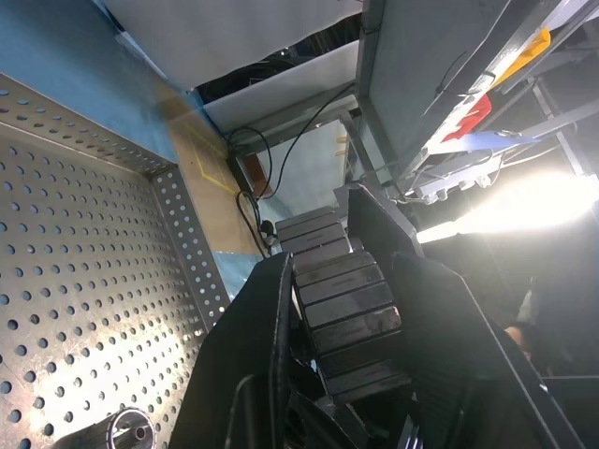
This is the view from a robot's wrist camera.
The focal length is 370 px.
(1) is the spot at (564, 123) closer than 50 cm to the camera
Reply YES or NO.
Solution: NO
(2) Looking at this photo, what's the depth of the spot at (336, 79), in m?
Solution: 0.975 m
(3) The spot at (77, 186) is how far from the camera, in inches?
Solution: 11.6 in
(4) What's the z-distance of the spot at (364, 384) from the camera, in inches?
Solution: 3.3 in
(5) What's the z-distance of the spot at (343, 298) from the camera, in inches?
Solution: 3.7 in
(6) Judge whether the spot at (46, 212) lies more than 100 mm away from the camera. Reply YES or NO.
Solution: YES
